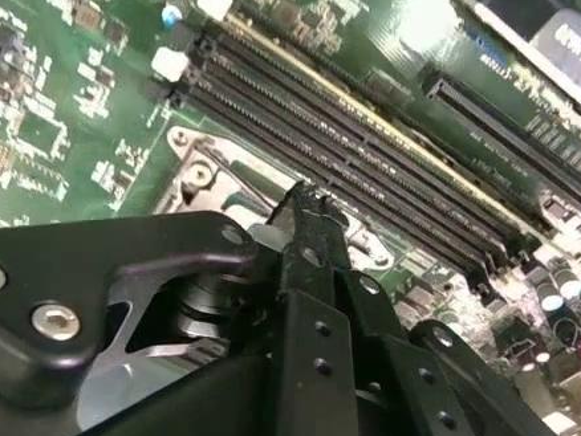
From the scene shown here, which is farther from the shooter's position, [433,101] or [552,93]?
[433,101]

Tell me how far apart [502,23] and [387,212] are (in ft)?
0.348

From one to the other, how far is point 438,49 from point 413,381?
11.8 centimetres

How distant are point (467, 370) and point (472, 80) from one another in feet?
0.341

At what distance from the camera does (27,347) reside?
62 millimetres

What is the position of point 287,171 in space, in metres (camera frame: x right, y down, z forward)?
(-0.001, -0.017, 0.198)

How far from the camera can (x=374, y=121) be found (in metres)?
0.180

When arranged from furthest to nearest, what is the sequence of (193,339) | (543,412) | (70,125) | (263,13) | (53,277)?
1. (543,412)
2. (70,125)
3. (263,13)
4. (193,339)
5. (53,277)

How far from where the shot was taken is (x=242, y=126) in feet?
0.608

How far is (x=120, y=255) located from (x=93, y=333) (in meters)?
0.020

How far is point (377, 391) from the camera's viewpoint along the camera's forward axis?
0.093 m

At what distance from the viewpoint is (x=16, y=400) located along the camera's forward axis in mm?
65

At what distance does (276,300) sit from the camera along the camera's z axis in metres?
0.102

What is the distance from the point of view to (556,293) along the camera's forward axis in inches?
8.40

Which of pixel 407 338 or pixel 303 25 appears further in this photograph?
pixel 303 25

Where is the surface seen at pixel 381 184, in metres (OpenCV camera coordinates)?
(0.033, -0.012, 0.196)

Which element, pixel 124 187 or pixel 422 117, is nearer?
pixel 422 117

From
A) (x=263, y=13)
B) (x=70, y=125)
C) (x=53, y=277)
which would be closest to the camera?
(x=53, y=277)

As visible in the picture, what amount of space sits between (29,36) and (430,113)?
13.7 centimetres

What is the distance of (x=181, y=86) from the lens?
170 millimetres

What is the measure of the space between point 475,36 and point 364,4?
0.036 metres

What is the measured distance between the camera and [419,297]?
22.2cm

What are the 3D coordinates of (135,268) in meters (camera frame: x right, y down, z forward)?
(-0.026, 0.008, 0.087)
